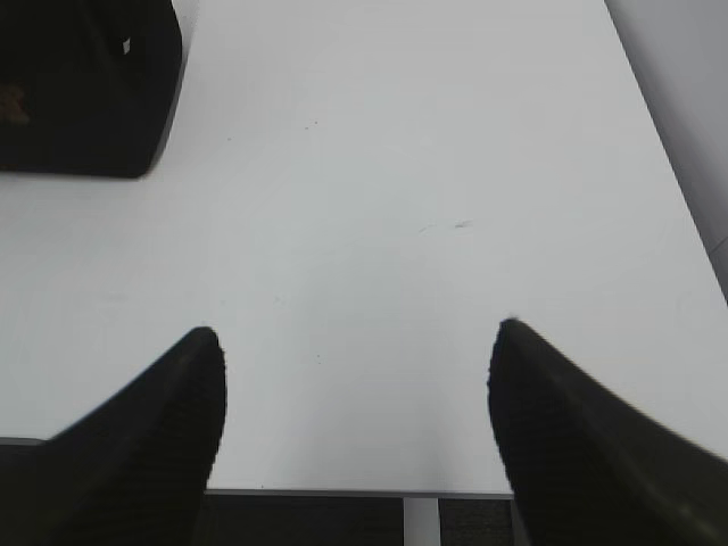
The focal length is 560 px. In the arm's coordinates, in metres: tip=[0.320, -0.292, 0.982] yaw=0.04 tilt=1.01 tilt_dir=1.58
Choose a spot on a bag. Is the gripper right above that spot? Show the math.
Bag: pixel (79, 79)
Going straight down, the gripper lands at: (335, 520)
Offset right in the image ≈ -0.163 m
Offset up in the image ≈ 0.239 m
Image right, in the arm's axes = (cos(yaw), sin(yaw)) = (cos(0.04), sin(0.04)) = (0.999, 0.040)
Image up, in the arm's axes = (-sin(yaw), cos(yaw)) = (-0.040, 0.999)
Move = offset right · image right + offset up · image up = -0.163 · (0.999, 0.040) + 0.239 · (-0.040, 0.999) = (-0.172, 0.232) m
Target = tip + move = (0.320, -0.292) + (-0.172, 0.232) = (0.148, -0.060) m
Distance to move = √((-0.172)² + 0.232²) = 0.289 m
Lined up (within 0.02 m)? 0.289 ≥ 0.02, so no
